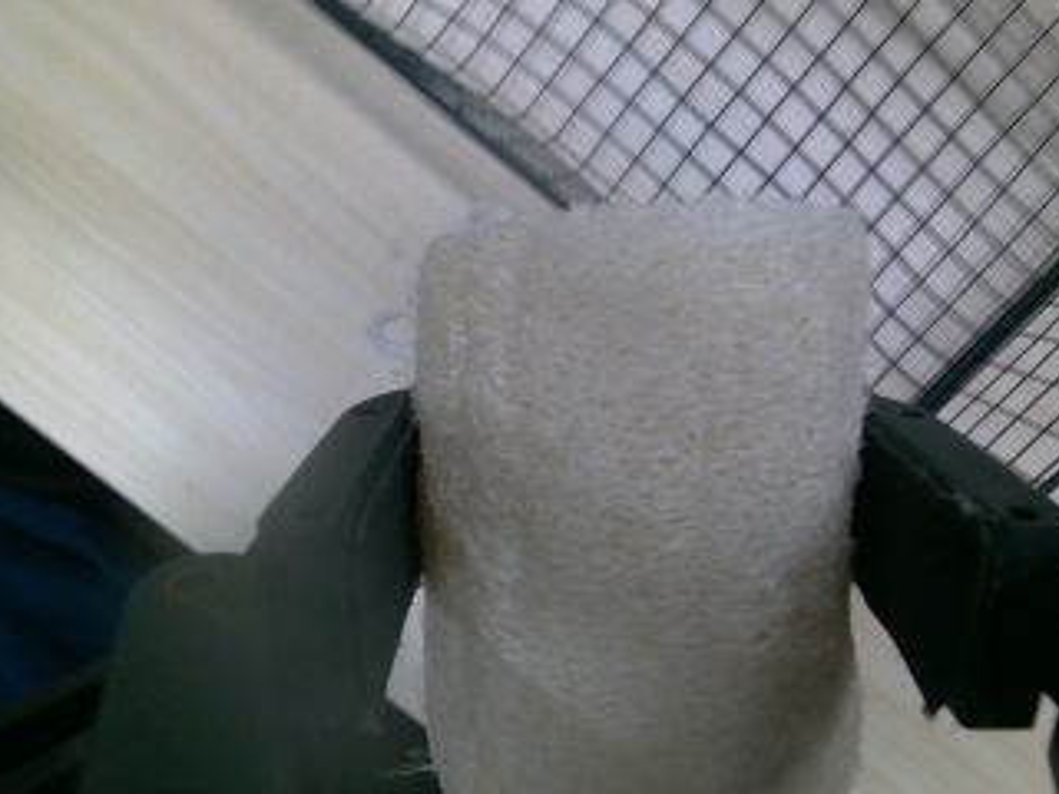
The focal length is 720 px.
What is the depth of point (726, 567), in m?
0.079
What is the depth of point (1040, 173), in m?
0.236
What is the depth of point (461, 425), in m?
0.083
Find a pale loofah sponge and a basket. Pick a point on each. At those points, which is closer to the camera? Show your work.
Pale loofah sponge: pixel (640, 395), depth ≈ 7.6 cm
Basket: pixel (1037, 133), depth ≈ 23.3 cm
Comparison: 7.6 < 23.3
Answer: pale loofah sponge
